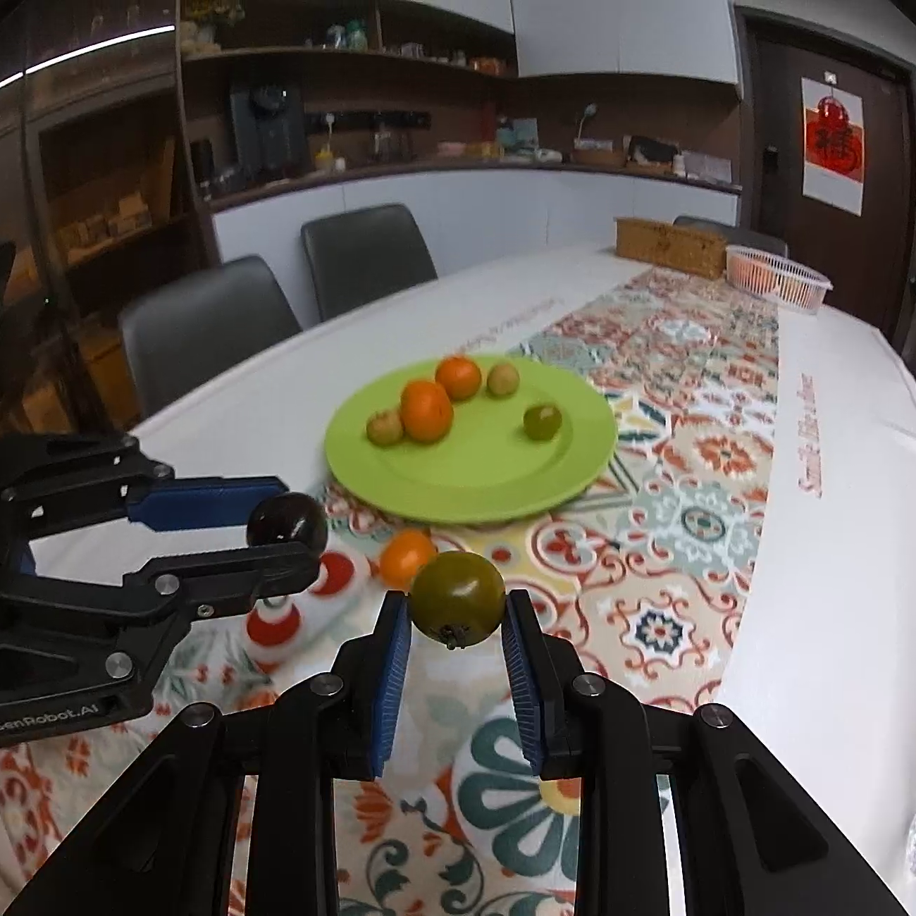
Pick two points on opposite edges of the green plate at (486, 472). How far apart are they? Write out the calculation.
True span ≈ 21.3 cm
Edge pixels: (325, 444), (615, 437)
Span in the image = √((615 − 325)² + (444 − 437)²) = 290 px
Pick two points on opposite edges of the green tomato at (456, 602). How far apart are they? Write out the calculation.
True span ≈ 2.6 cm
Edge pixels: (436, 640), (481, 557)
Span in the image = √((481 − 436)² + (640 − 557)²) = 94 px
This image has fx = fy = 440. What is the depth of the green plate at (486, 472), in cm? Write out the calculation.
Distance = focal length × true span ÷ span in the image = 440 × 21.3 ÷ 290 = 32.3 cm
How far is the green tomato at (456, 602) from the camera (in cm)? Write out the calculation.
Distance = focal length × true span ÷ span in the image = 440 × 2.6 ÷ 94 = 12.2 cm
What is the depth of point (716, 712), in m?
0.062
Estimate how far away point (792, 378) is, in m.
0.407
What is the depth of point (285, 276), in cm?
96.4
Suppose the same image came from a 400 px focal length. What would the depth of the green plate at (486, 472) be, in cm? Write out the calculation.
Distance = focal length × true span ÷ span in the image = 400 × 21.3 ÷ 290 = 29.4 cm
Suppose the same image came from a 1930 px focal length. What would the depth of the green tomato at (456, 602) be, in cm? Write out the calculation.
Distance = focal length × true span ÷ span in the image = 1930 × 2.6 ÷ 94 = 53.4 cm
